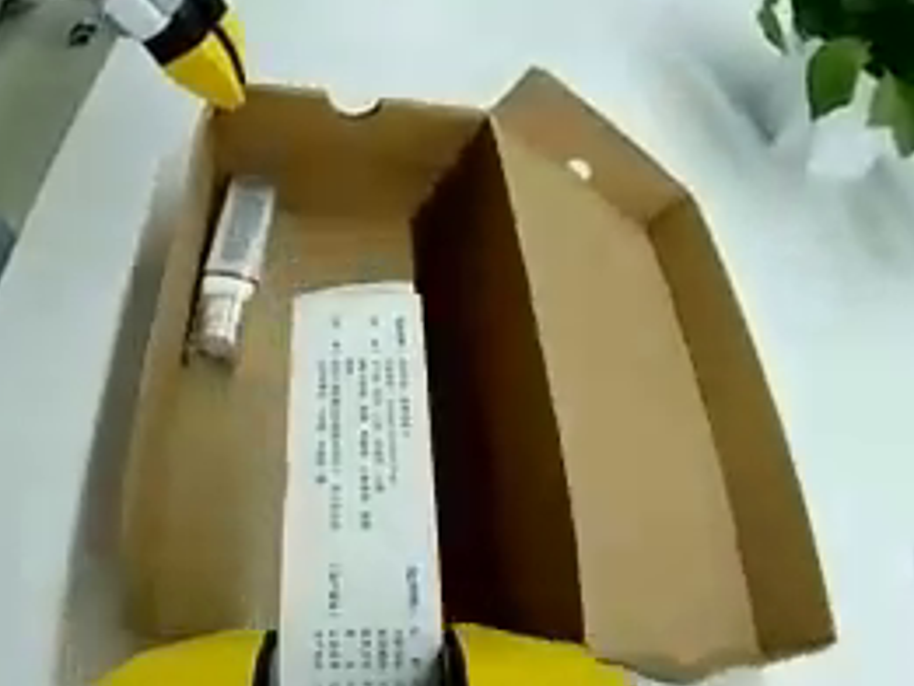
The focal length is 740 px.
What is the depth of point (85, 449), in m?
0.328
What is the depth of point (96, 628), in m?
0.275
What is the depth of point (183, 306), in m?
0.346
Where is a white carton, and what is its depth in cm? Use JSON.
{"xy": [362, 586], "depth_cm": 11.6}
